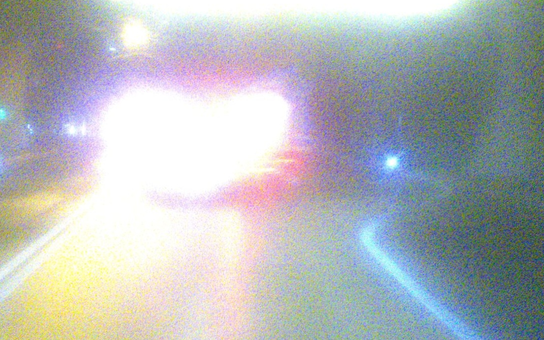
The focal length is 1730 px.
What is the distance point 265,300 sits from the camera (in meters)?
38.1

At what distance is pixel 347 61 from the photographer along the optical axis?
3809cm

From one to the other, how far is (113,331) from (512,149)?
9.56 m

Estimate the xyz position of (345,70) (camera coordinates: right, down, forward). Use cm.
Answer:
(162, -216, 3804)

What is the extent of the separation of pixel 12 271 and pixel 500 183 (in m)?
22.6

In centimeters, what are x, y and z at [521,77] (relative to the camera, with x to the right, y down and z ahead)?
(543, -200, 3782)

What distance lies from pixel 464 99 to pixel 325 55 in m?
3.21

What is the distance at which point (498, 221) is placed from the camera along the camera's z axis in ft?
125

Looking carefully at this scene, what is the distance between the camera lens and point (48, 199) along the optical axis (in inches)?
1494

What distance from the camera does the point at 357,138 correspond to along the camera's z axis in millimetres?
38114

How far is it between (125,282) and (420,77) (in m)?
7.88

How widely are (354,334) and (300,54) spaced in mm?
6215

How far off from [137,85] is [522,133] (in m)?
8.47

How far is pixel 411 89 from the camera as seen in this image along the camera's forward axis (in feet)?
125

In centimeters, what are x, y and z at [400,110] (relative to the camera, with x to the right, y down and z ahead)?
(284, -129, 3808)

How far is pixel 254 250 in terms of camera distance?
38036 mm

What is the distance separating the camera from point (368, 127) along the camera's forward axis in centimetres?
3814

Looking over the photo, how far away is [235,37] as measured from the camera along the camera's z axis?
37.9 metres
